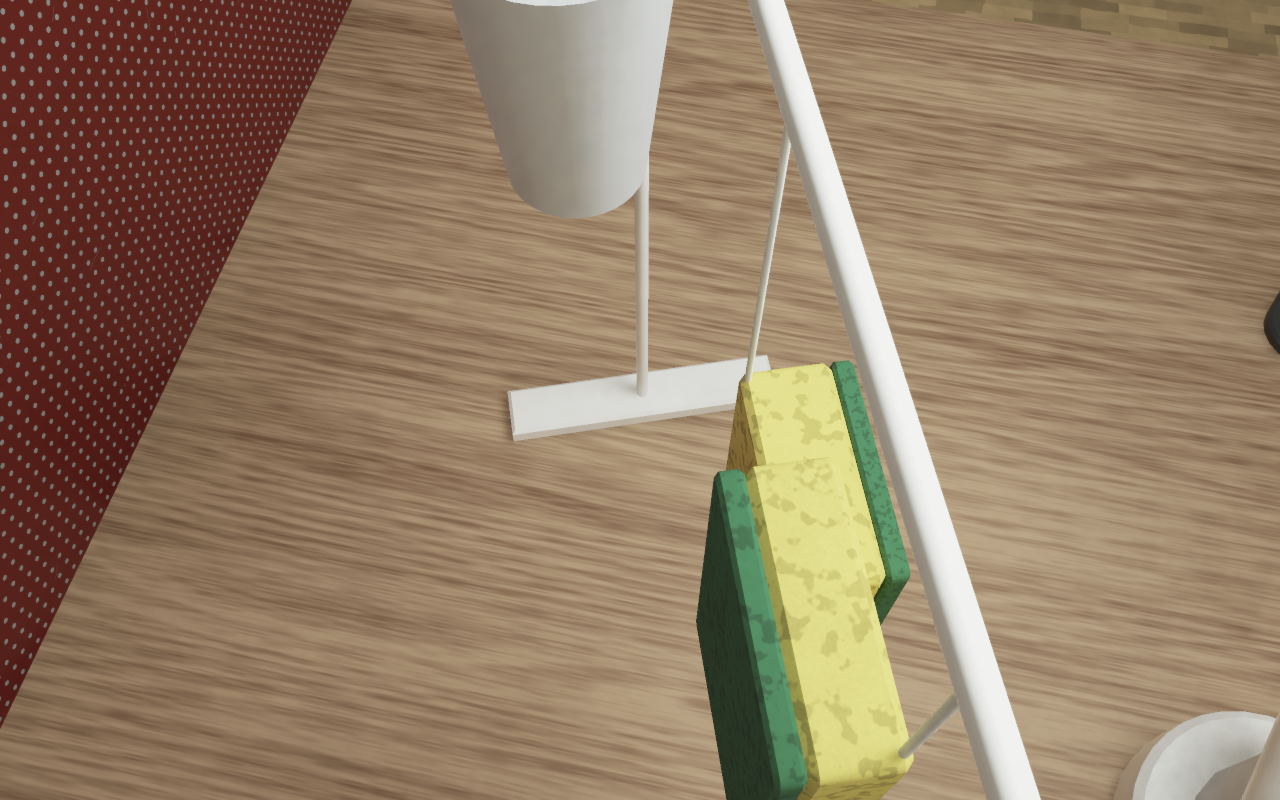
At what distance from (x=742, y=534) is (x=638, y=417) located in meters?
0.447

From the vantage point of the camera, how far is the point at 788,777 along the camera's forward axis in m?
0.192

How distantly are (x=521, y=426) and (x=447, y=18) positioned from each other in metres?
0.362

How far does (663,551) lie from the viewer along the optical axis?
629 mm

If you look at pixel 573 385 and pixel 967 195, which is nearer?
pixel 573 385

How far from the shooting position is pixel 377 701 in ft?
1.931

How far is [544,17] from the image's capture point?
0.903 ft

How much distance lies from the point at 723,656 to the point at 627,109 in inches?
6.28

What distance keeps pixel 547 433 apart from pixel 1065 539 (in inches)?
12.00

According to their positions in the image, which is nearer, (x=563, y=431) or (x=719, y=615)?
(x=719, y=615)

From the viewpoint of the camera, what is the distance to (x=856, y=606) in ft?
0.679

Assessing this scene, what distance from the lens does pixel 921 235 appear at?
2.415 ft

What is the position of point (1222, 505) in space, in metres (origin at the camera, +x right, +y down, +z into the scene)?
(0.337, 0.061, 0.641)

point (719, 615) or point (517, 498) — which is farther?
point (517, 498)

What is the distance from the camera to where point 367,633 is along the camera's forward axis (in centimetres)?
60.6

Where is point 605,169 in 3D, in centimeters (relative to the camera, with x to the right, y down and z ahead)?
(-1.1, -7.1, 33.9)

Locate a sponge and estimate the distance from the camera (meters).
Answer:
(795,641), 0.204 meters

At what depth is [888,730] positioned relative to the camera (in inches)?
7.71
